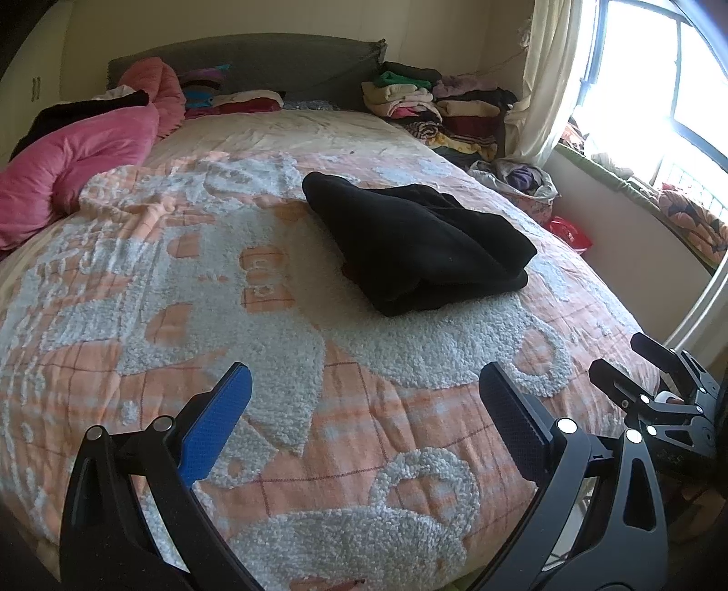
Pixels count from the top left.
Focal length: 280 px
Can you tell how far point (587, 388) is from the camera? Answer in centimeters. around 21 cm
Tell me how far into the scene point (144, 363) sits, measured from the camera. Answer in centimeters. around 16 cm
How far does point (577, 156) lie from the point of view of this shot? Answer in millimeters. around 1247 mm
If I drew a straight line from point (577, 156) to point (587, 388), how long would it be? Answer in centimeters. around 181 cm
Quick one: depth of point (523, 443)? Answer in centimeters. around 7 cm
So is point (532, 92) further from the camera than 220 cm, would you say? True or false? false
